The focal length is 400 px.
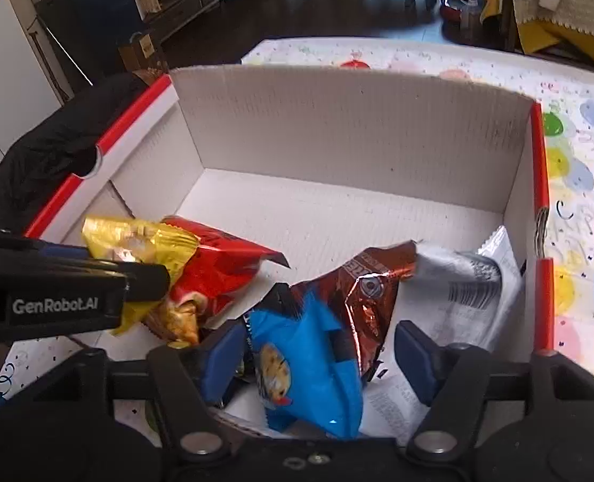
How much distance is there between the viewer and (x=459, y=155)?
0.26 meters

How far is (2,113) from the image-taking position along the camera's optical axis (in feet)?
4.47

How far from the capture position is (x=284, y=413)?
170 millimetres

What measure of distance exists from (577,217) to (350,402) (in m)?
0.26

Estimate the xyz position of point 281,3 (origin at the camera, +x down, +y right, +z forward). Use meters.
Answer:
(-1.845, -0.142, 2.703)

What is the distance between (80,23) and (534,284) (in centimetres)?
223.3

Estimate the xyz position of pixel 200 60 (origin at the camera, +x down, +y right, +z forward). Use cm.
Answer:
(-110.2, -60.8, 222.5)

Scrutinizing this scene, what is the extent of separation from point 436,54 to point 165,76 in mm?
346

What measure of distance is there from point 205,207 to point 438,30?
2.35 metres

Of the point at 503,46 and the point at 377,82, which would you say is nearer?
the point at 377,82

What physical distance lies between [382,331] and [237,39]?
8.477 ft

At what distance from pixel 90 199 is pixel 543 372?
0.883 feet

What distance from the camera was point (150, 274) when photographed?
0.18m

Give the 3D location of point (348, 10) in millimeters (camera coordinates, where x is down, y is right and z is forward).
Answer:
(-1603, 339, 2424)

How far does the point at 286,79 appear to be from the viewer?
270mm

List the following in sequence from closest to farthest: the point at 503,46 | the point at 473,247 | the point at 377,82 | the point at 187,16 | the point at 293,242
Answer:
the point at 377,82, the point at 473,247, the point at 293,242, the point at 503,46, the point at 187,16

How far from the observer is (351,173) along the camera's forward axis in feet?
1.04

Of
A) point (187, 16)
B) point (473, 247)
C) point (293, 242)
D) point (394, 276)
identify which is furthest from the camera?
point (187, 16)

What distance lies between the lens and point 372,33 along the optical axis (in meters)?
2.14

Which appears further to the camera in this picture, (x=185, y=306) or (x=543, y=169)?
(x=185, y=306)

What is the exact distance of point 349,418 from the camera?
0.15m

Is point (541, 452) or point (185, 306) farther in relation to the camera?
point (185, 306)

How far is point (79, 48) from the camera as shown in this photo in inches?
69.33
